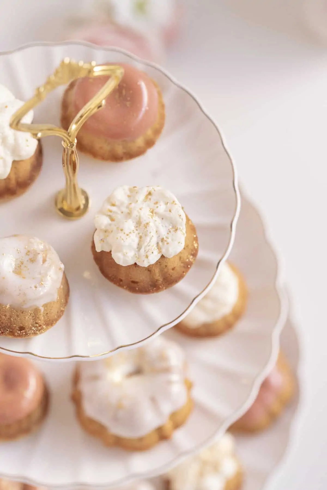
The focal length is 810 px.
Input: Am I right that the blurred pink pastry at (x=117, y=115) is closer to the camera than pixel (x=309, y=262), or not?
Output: Yes
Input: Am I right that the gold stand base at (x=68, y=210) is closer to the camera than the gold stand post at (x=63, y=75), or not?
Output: No
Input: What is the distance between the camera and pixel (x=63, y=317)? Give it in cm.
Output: 38.5 cm
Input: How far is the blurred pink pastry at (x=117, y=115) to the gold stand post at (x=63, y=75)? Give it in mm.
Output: 71 mm
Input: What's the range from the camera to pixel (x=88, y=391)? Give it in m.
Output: 0.476 m
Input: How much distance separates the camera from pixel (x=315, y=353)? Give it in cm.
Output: 57.6 cm
